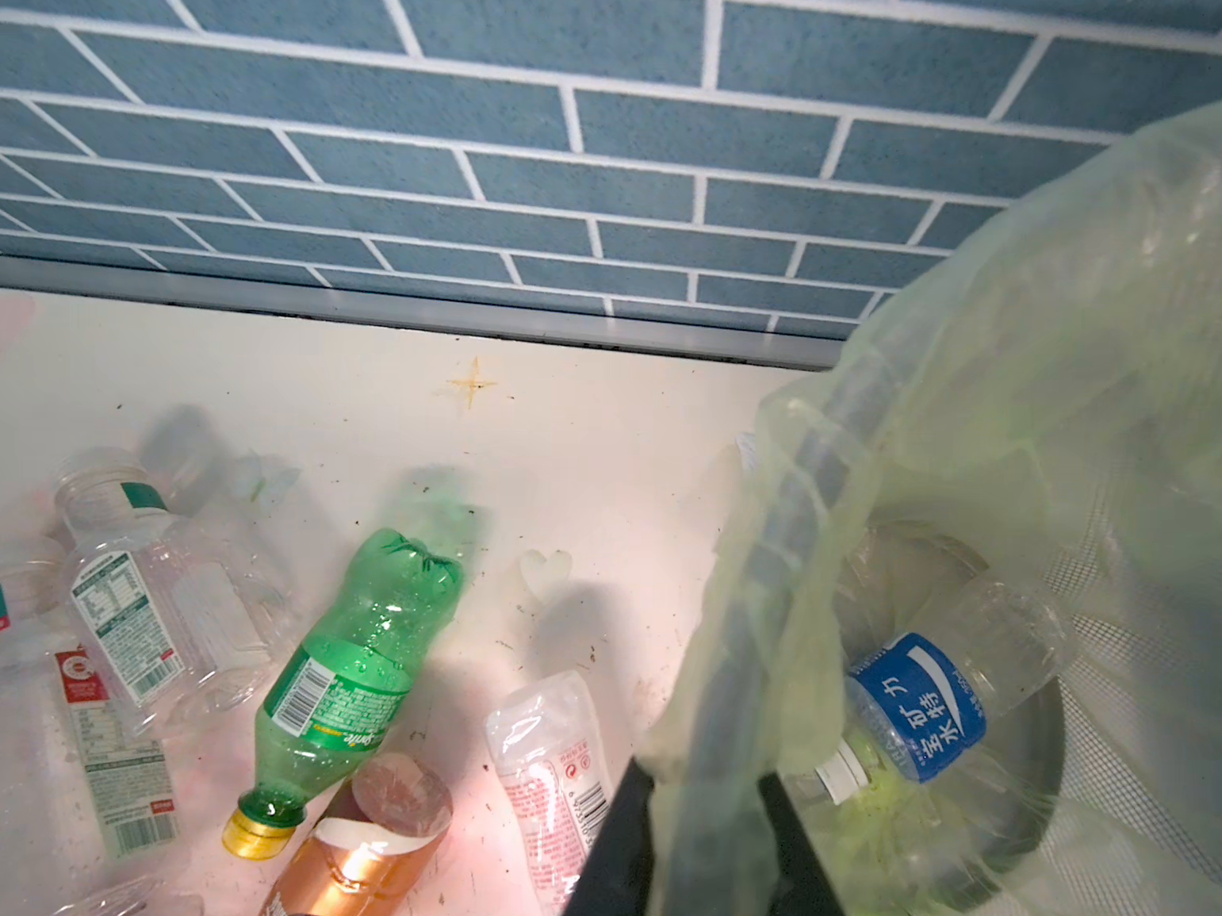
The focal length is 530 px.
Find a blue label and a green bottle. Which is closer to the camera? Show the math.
Blue label: pixel (909, 676), depth ≈ 22.9 cm
Green bottle: pixel (332, 702), depth ≈ 27.1 cm
Depths: 22.9 < 27.1
Closer to the camera: blue label
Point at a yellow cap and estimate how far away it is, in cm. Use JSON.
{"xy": [253, 841], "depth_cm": 27.0}
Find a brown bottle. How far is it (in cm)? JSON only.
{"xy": [354, 871], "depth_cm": 25.1}
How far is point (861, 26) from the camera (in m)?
0.204
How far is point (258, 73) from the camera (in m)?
0.245
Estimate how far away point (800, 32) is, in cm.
20.9
